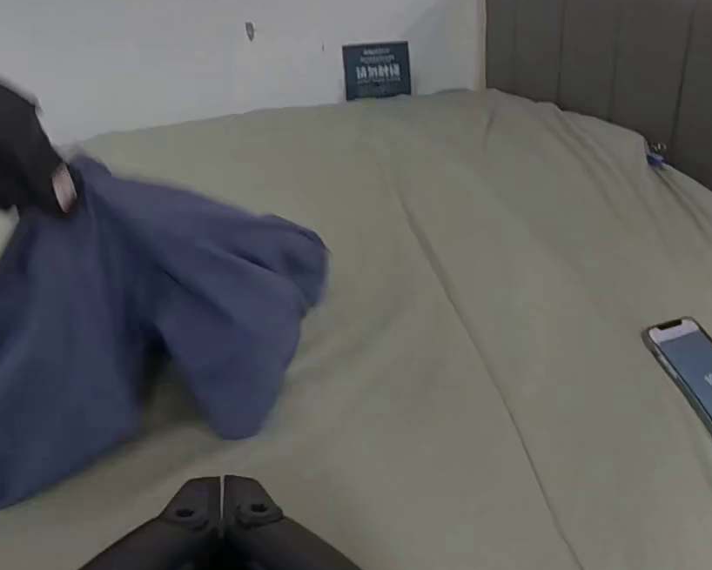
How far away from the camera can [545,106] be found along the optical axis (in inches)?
35.92

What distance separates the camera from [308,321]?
432mm

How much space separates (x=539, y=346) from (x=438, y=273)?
12.8 centimetres

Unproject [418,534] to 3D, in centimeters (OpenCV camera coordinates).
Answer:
(4.4, 14.7, 27.5)

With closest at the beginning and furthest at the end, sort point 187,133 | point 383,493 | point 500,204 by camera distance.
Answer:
1. point 383,493
2. point 500,204
3. point 187,133

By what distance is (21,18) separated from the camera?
33.56 inches

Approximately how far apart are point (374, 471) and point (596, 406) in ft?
0.600

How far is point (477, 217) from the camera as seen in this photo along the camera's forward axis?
0.586m

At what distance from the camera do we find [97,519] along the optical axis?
0.259 m

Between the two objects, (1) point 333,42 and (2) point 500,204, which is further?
(1) point 333,42

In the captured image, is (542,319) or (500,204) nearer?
(542,319)

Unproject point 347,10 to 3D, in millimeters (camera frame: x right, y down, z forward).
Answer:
(11, -667, 1098)

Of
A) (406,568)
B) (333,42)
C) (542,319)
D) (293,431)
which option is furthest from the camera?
(333,42)

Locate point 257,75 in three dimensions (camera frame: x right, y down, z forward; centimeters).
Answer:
(-22.2, -51.3, 111.9)

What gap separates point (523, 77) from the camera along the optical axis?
1014 millimetres

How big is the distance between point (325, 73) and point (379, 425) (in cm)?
103.7

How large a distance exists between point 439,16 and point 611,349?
1.061 m

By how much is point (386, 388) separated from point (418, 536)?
0.123 meters

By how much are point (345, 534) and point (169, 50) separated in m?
1.111

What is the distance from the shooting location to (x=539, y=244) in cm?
53.6

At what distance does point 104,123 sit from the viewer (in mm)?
1054

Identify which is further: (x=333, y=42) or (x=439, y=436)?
(x=333, y=42)

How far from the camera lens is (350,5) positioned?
1.094 m
